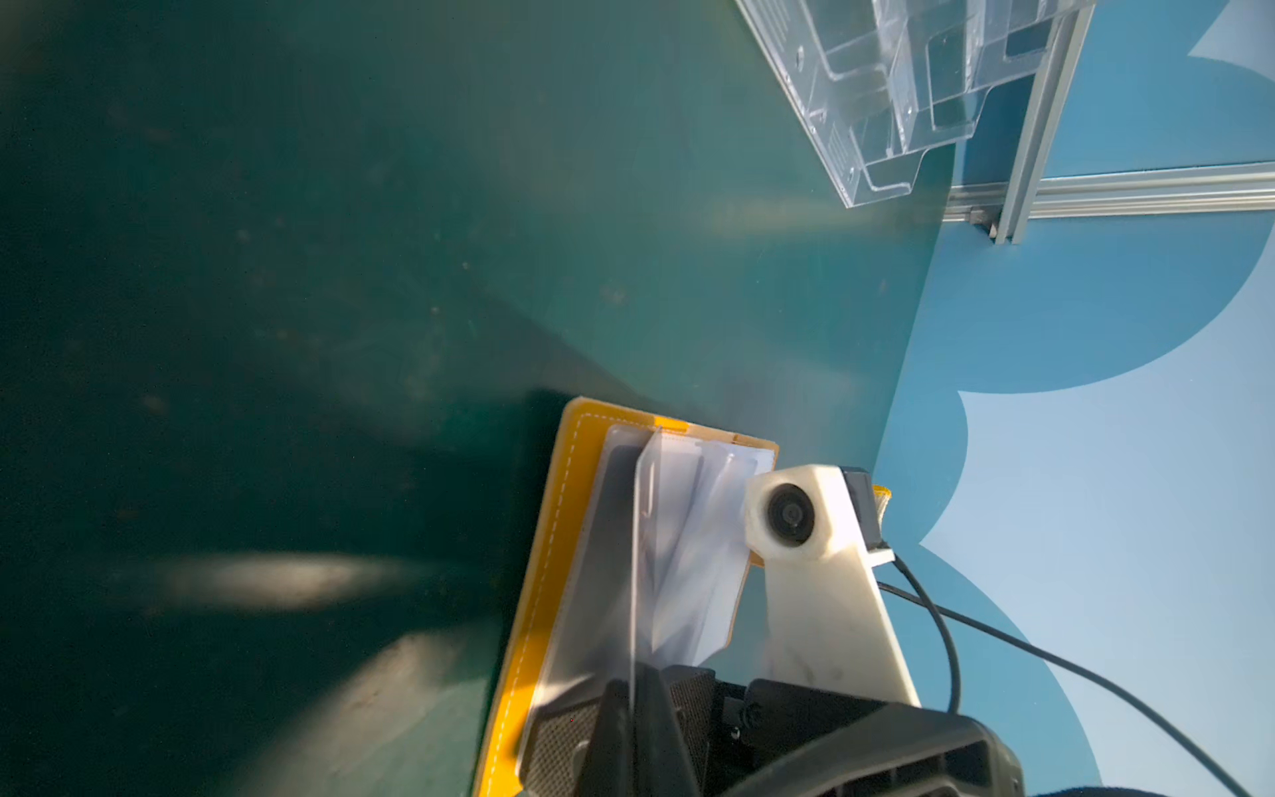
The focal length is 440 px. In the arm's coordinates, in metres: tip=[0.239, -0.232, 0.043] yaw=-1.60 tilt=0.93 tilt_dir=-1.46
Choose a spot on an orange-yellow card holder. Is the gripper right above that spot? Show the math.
Orange-yellow card holder: at (545, 552)
Where the gripper would land: (535, 640)
Error right in the image ≈ 0.004 m
Error up in the image ≈ 0.020 m
Image right, in the arm's axes = (cos(yaw), sin(yaw)) = (cos(-1.60), sin(-1.60)) = (-0.029, -1.000)
Image up, in the arm's axes = (-sin(yaw), cos(yaw)) = (1.000, -0.029)
Move = error right * image right + error up * image up = 0.004 * (-0.029, -1.000) + 0.020 * (1.000, -0.029) = (0.020, -0.005) m
Goal = tip + move = (0.239, -0.232) + (0.020, -0.005) = (0.259, -0.237) m
Distance to move = sqrt(0.020^2 + (-0.005)^2) = 0.021 m
Lined up (within 0.02 m)? 0.021 >= 0.02, so no
